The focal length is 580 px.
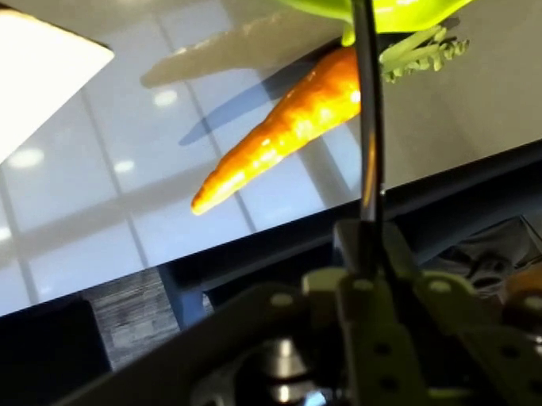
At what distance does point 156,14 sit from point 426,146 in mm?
380

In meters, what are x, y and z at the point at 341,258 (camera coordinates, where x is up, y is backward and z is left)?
(-0.015, -0.152, -0.018)

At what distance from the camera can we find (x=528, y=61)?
503 mm

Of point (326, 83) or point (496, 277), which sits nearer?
point (326, 83)

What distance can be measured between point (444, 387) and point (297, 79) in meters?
0.285

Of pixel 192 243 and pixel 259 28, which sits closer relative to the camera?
pixel 259 28

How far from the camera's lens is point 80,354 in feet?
9.054

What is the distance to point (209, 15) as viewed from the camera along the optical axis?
0.937 feet

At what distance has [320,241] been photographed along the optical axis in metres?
1.924

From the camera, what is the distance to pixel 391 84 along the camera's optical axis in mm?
433

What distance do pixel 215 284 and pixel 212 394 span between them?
182.8cm

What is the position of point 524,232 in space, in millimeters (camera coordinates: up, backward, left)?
(-124, -2427, -1051)

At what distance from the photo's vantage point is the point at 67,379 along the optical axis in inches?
105.00

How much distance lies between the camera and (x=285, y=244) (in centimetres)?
188.4

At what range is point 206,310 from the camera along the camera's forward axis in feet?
7.067

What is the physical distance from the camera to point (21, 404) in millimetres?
2564

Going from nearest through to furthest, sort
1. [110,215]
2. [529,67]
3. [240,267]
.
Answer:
[110,215] → [529,67] → [240,267]

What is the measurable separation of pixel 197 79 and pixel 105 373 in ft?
8.752

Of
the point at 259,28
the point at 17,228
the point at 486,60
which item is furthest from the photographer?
the point at 486,60

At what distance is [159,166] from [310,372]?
292 millimetres

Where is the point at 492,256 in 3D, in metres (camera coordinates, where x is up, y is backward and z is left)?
(-0.210, -2.290, -0.868)

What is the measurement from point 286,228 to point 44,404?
1.490 meters

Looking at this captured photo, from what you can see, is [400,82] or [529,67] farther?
[529,67]
